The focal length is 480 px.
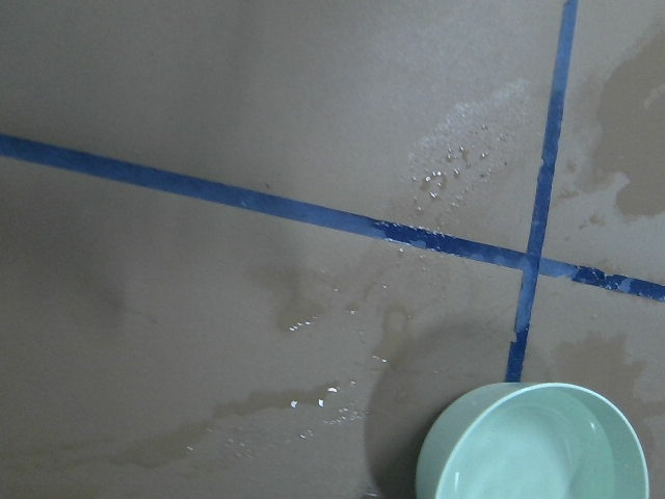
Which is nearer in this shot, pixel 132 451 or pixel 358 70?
pixel 132 451

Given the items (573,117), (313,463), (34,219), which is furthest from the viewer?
(573,117)

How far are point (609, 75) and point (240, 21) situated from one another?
220mm

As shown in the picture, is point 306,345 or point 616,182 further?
point 616,182

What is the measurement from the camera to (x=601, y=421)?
24.9cm

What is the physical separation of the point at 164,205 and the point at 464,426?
0.566ft

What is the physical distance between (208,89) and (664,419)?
330 millimetres

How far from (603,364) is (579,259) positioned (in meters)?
0.07

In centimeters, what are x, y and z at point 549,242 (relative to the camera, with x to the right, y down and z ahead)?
(12.5, -0.6, 28.0)

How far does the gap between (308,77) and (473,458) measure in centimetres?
21.5

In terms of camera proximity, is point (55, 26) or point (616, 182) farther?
point (616, 182)

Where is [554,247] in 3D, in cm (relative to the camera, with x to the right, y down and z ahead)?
(12.8, -0.3, 28.1)

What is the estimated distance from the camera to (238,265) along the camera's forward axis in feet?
0.77

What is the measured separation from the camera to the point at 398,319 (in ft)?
0.84

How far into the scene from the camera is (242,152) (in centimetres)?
23.6

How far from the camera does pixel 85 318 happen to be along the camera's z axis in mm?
218

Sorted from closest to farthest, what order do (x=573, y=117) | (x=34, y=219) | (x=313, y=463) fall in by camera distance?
(x=34, y=219)
(x=313, y=463)
(x=573, y=117)

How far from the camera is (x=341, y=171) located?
0.25 meters

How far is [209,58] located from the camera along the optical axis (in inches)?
9.17

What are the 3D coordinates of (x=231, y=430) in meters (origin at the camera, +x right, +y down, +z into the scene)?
(-0.049, 0.086, 0.233)

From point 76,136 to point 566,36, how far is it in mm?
273

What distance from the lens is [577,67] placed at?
0.29m

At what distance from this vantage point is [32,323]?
21.3cm
